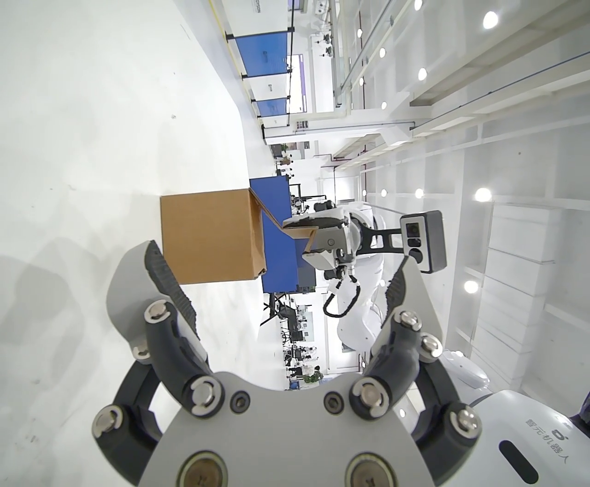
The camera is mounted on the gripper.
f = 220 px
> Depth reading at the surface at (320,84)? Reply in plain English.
5.95 m from the camera.
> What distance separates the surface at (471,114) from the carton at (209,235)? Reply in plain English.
The distance is about 5.77 m.
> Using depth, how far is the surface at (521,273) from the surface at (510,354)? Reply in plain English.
About 1.88 m, straight-line.
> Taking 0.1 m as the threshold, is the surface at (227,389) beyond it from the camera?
no
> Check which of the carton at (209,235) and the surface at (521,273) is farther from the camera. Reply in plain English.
The surface at (521,273) is further.
